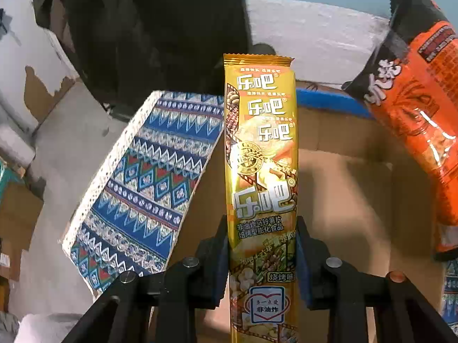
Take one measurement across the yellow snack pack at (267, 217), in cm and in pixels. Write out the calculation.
Actual span ≈ 3.3 cm
Endpoints: (227, 218), (296, 217)
Span in the image = √((296 - 227)² + (218 - 217)²) = 69 px
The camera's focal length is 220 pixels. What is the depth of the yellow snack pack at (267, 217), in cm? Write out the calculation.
Depth = focal length × actual span / span in the image = 220 × 3.3 / 69 = 10.5 cm
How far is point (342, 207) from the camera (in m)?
0.274
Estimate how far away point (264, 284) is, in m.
0.091
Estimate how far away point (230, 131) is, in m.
0.103
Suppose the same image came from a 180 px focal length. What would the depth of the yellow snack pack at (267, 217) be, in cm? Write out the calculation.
Depth = focal length × actual span / span in the image = 180 × 3.3 / 69 = 8.6 cm
